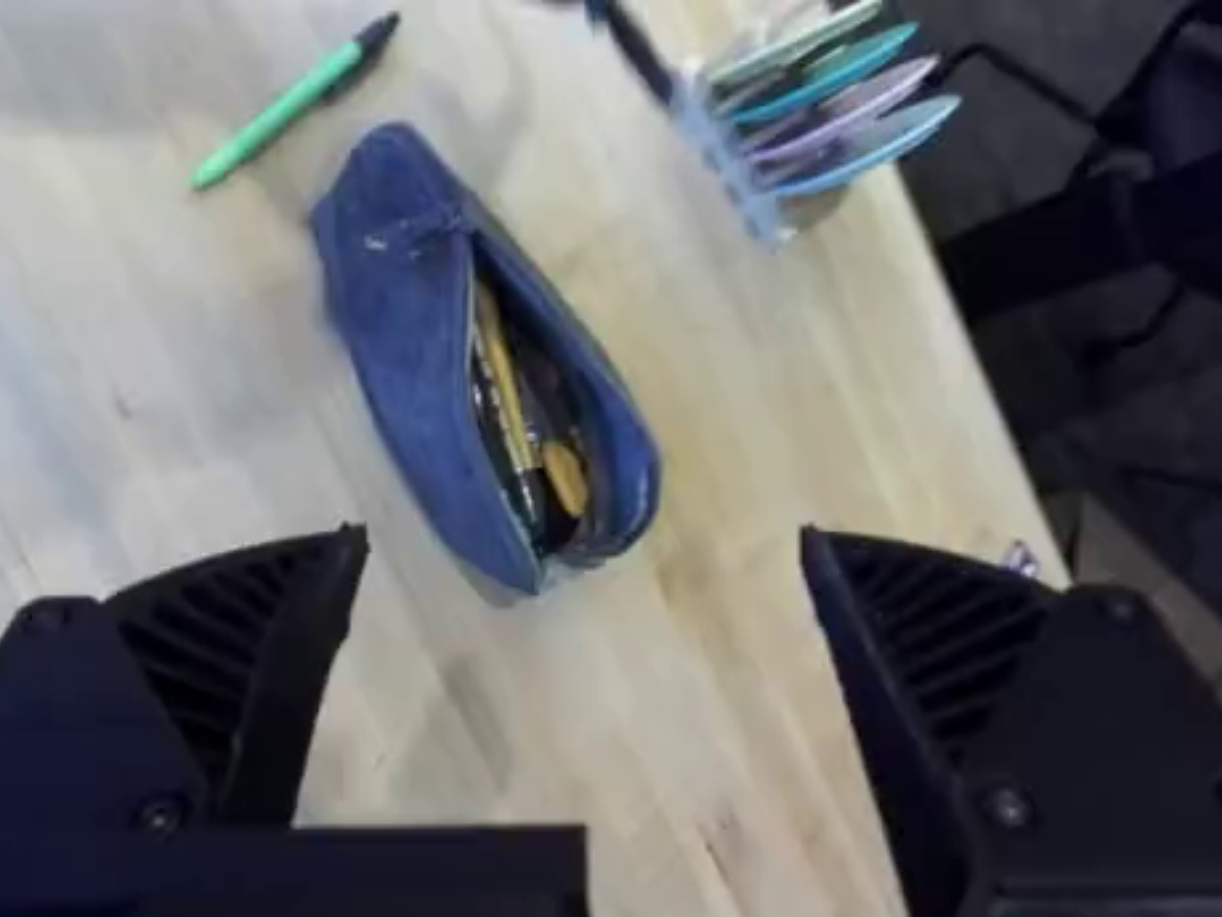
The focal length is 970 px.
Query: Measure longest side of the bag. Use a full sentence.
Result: The real-world length of the bag comes to approximately 232mm.
